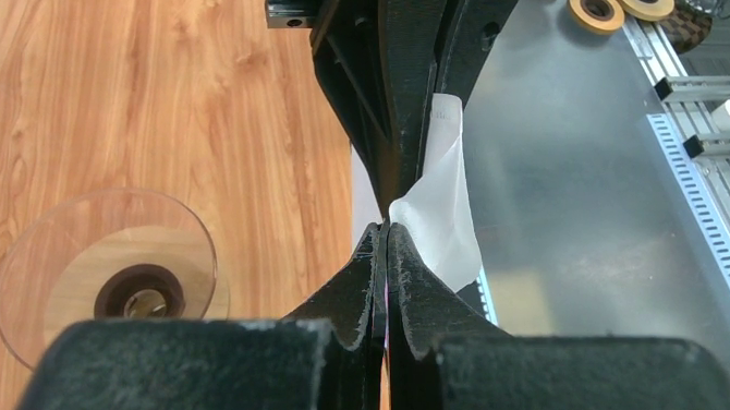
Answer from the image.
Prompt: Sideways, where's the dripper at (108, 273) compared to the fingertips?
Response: Left: 8.0 in

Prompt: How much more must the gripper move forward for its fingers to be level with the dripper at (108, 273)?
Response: 3.1 in

